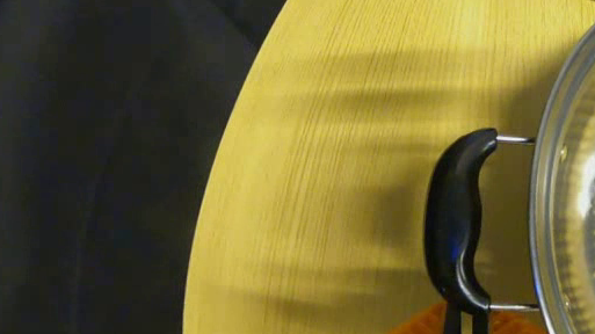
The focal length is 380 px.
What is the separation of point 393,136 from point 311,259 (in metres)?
0.10

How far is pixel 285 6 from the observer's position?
0.31m

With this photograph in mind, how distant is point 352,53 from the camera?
0.26m

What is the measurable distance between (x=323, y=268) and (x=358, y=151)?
3.20 inches

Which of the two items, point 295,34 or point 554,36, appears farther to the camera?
point 295,34

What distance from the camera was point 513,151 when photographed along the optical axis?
181mm

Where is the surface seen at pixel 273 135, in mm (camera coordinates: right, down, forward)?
(-17, -24, 259)

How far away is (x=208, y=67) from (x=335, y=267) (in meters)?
0.56

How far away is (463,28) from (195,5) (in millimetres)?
536

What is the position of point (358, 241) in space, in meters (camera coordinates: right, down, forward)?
(0.032, 0.047, 0.204)

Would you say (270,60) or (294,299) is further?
(270,60)

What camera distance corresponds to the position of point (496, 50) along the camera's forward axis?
8.23 inches

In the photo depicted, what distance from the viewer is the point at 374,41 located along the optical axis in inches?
10.00

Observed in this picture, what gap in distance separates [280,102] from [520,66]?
167mm

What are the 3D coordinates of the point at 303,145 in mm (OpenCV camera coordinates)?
(4, -15, 245)

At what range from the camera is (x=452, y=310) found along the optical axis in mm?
120

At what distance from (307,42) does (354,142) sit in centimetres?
10.9

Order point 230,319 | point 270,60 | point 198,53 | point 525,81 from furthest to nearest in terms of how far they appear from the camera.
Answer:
point 198,53 > point 270,60 > point 230,319 > point 525,81

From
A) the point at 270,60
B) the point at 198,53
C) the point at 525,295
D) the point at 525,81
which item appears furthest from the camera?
the point at 198,53

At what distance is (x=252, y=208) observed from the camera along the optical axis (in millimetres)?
246

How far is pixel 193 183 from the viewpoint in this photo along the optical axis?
0.70m

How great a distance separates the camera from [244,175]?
25.8 centimetres

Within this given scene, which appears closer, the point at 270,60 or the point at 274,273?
the point at 274,273
